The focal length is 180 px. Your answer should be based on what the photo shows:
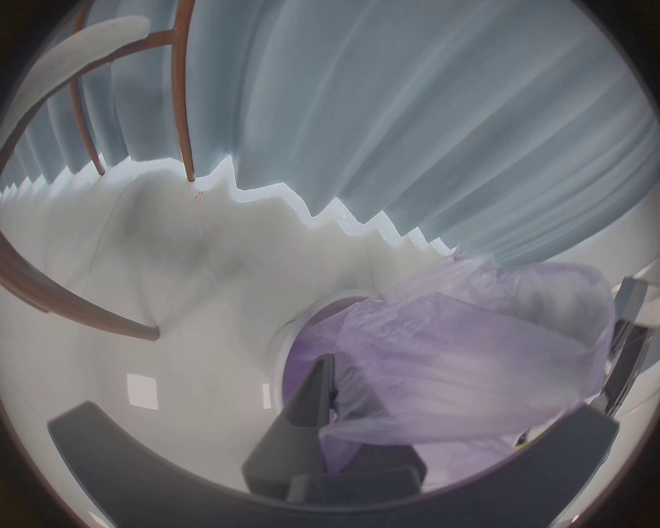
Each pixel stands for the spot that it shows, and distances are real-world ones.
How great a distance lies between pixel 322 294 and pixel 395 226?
41.0cm

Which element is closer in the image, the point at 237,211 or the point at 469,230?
the point at 237,211

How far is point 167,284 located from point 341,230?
1.683 feet

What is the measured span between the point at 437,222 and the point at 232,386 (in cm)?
88.7

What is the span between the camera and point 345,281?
52.5cm

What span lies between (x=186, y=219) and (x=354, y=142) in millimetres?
442

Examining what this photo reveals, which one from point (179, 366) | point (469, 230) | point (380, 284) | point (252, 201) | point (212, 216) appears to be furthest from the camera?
point (469, 230)

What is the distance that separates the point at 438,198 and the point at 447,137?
24.2 cm

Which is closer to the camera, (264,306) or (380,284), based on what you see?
(264,306)

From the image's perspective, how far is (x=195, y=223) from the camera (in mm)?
379

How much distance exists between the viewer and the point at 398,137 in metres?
0.37

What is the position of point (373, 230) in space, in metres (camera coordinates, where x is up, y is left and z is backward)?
(0.133, -0.164, -0.667)

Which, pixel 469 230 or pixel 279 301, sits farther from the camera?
pixel 469 230

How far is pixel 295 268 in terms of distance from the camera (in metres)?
0.47

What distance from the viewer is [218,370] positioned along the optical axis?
298 millimetres

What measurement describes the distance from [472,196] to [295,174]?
2.125 ft

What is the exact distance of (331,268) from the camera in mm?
519

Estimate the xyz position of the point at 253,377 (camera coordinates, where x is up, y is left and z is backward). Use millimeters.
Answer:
(-244, 167, -325)

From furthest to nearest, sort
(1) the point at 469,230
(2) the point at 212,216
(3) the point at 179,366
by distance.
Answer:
(1) the point at 469,230
(2) the point at 212,216
(3) the point at 179,366

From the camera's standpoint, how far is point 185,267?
0.34m

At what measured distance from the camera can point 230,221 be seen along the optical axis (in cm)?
42.7

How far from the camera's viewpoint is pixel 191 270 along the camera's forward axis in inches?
13.50

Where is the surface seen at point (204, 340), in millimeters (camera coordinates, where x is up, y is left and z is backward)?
(-160, 264, -308)
